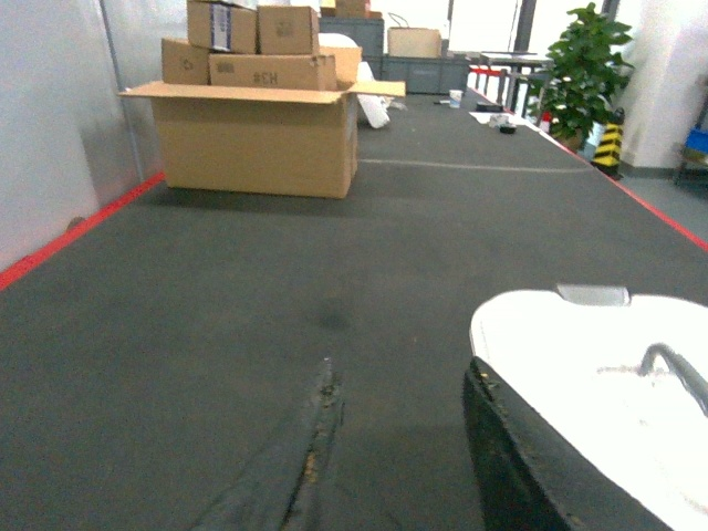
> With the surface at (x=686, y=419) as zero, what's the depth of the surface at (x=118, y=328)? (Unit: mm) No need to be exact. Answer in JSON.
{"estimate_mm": 331}
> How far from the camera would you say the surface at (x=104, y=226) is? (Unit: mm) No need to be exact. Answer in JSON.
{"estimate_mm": 922}
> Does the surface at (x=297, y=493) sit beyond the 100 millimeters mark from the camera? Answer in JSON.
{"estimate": false}
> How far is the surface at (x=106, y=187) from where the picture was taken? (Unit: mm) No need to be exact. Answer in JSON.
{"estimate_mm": 1027}
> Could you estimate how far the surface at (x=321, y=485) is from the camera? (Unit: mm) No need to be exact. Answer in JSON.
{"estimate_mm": 72}
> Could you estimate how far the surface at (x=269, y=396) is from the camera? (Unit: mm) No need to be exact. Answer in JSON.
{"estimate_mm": 512}
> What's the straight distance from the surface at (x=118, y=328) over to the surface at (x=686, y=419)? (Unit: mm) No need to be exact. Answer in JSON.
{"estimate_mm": 646}
